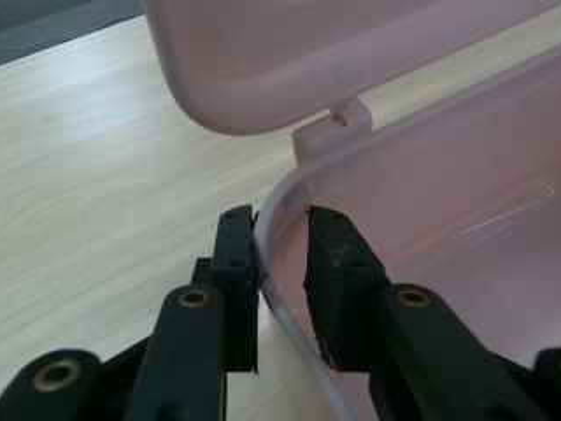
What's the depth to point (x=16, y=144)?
Approximately 244 mm.
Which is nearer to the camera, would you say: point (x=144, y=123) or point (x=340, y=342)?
Point (x=340, y=342), it seems.
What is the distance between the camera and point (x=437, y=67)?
About 298 mm from the camera.
